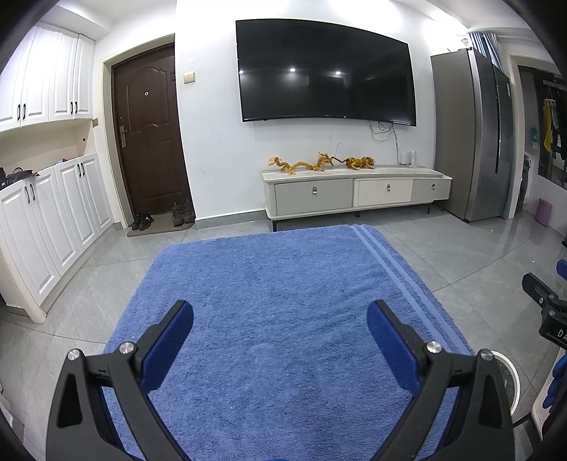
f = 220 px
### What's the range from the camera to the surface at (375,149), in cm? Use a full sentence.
From where the picture was taken, the surface at (375,149) is about 170.7 cm away.

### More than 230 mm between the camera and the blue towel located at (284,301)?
yep

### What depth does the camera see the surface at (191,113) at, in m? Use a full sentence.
The range from the camera to the surface at (191,113) is 1.347 m.

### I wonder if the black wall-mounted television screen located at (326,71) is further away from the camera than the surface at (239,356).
yep

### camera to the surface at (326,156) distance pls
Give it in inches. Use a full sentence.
The surface at (326,156) lies at roughly 61.8 in from the camera.

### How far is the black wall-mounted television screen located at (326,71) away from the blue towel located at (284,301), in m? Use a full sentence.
The segment joining the black wall-mounted television screen located at (326,71) and the blue towel located at (284,301) has a length of 1.690 m.

